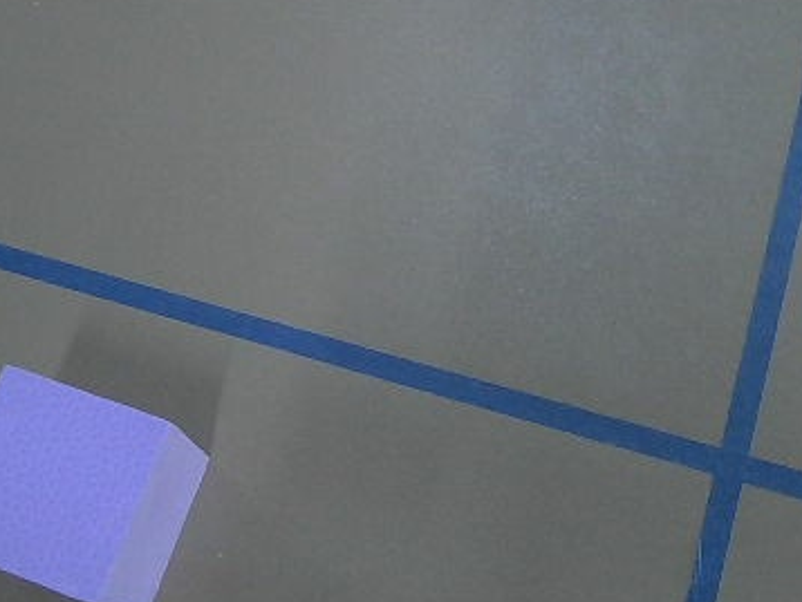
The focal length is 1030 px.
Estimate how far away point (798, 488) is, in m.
0.368
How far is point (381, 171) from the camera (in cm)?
41.6
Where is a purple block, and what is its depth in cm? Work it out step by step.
Location: (68, 488)
Opposite edges: (34, 582), (105, 398)
Apparent size = √((105 − 34)² + (582 − 398)²) = 197 px
True size ≈ 6.1 cm
Distance = focal length × true size ÷ apparent size = 1030 × 6.1 ÷ 197 = 31.9 cm
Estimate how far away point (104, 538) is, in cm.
32.0
